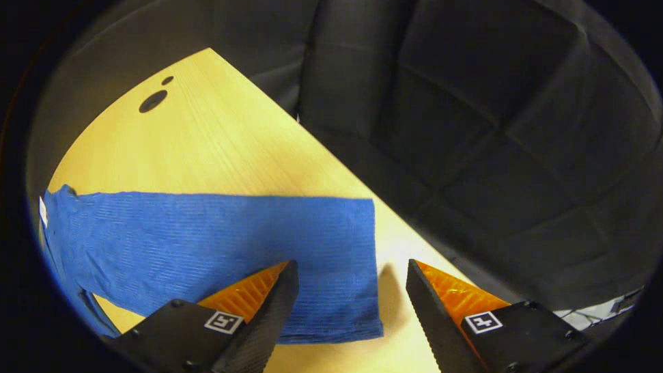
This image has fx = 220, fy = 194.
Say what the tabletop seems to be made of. The tabletop seems to be made of light-coloured wood or a wood-look laminate.
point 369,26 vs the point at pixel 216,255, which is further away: It would be point 369,26.
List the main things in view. A blue ribbed cloth, a light wooden table, two gripper fingers and a dark background covering are in view.
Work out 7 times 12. 84
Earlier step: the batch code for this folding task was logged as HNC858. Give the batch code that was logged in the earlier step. The batch code logged was HNC858.
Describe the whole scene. A blue ribbed cloth lies on a light wooden table, seen through a wide-angle camera. Two gripper fingers with orange parts and black-and-white markers reach in from the bottom. Dark, panelled material fills the background beyond the table edge.
